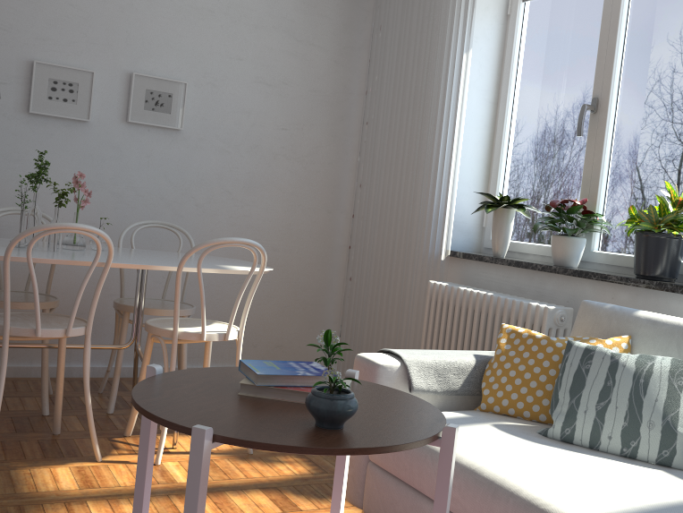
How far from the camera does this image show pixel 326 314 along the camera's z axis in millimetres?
5137

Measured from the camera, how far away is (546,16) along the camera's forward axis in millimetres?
4005

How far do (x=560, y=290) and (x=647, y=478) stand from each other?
147 cm

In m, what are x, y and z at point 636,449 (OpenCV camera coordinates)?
(0.81, 0.53, 2.18)

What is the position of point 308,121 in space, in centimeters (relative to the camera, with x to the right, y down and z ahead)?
(-20, -84, 495)

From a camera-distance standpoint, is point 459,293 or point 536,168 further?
point 536,168

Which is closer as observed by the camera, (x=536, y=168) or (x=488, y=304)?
(x=488, y=304)

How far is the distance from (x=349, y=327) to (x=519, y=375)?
2.36 m

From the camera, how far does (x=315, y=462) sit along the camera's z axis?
3.37 meters

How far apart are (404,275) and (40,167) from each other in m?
1.98

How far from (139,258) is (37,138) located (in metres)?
1.25

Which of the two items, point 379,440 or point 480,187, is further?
point 480,187

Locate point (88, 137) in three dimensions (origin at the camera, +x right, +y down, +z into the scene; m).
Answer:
(-1.38, -0.65, 4.35)

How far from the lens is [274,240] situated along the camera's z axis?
4915 millimetres

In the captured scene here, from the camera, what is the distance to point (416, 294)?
427 cm

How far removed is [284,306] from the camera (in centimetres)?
499

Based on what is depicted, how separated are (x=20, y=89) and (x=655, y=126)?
124 inches

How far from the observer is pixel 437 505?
1.46 meters

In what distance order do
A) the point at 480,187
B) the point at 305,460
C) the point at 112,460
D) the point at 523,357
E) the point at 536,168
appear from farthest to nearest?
the point at 480,187, the point at 536,168, the point at 305,460, the point at 112,460, the point at 523,357

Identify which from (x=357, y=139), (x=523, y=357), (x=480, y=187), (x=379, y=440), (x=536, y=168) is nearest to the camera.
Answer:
(x=379, y=440)

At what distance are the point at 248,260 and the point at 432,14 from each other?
179cm

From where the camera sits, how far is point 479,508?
202 centimetres

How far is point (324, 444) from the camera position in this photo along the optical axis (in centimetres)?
130
